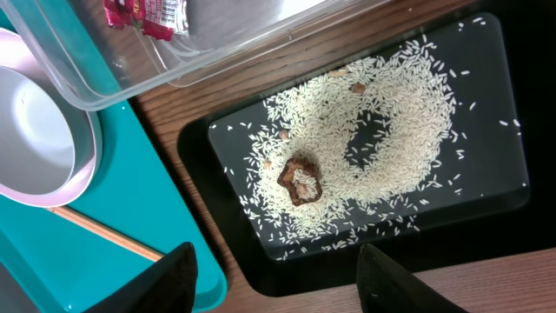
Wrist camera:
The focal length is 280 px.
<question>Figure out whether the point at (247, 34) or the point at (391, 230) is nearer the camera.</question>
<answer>the point at (247, 34)</answer>
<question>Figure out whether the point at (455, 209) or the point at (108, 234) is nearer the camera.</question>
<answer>the point at (455, 209)</answer>
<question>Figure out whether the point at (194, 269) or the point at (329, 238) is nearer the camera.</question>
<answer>the point at (194, 269)</answer>
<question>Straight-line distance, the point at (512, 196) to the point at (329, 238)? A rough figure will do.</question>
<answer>approx. 162 millimetres</answer>
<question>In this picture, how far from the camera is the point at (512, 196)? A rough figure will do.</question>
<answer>approx. 239 millimetres</answer>
